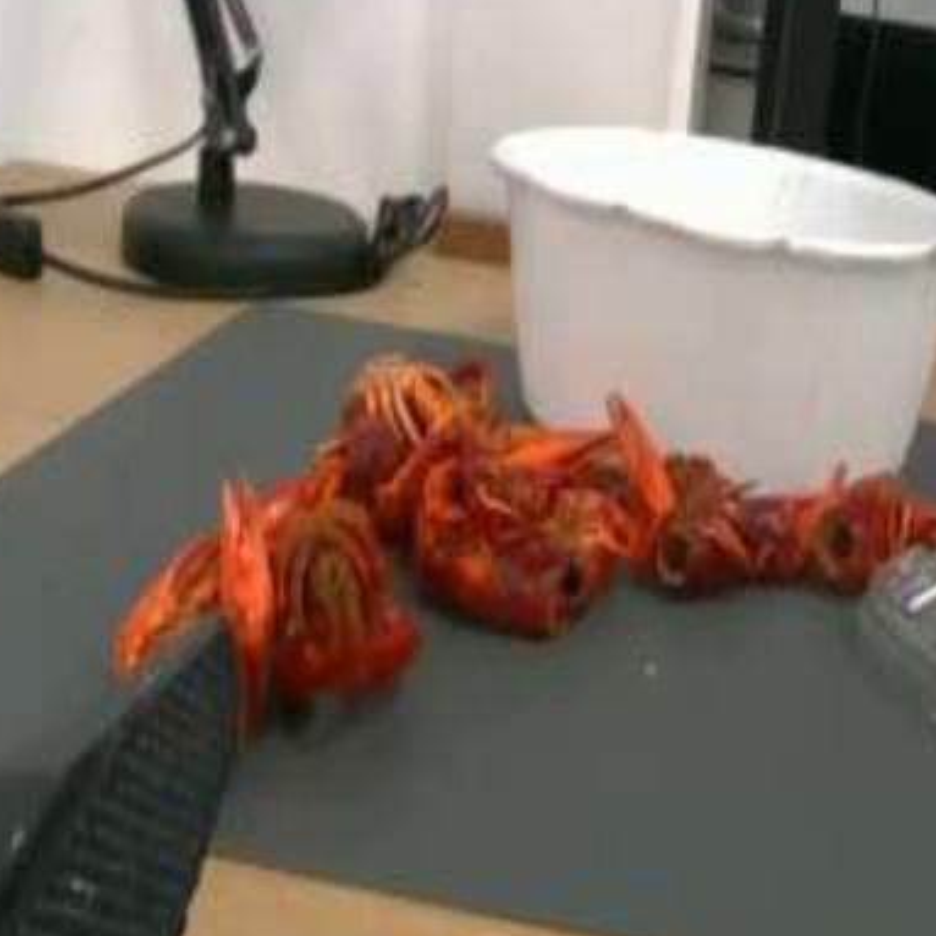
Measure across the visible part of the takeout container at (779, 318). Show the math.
True span ≈ 18.2 cm
Edges: (512, 242), (933, 362)
Apparent span = sqrt((933 - 512)^2 + (362 - 242)^2) = 438 px
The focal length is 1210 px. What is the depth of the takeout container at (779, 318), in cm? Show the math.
Depth = focal length * true span / apparent span = 1210 * 18.2 / 438 = 50.3 cm
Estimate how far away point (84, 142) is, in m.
0.868
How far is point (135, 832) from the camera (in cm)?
9.6
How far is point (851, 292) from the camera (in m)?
0.465
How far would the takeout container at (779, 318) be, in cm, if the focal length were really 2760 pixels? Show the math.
Depth = focal length * true span / apparent span = 2760 * 18.2 / 438 = 114.7 cm
